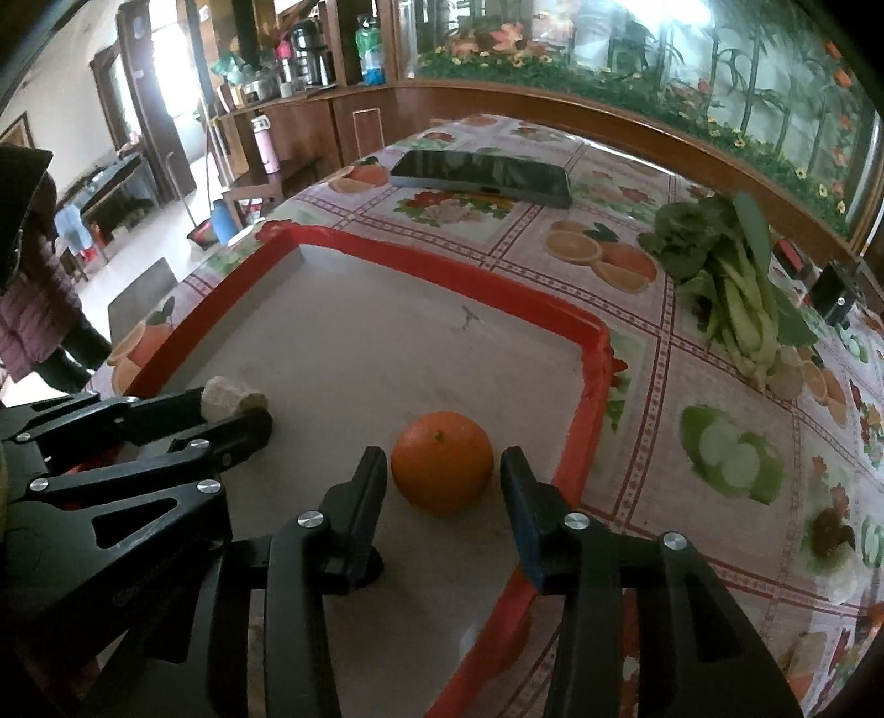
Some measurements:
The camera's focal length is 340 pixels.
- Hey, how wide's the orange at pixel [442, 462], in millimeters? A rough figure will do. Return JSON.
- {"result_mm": 35}
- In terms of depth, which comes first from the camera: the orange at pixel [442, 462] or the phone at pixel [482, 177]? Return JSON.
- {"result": "orange"}
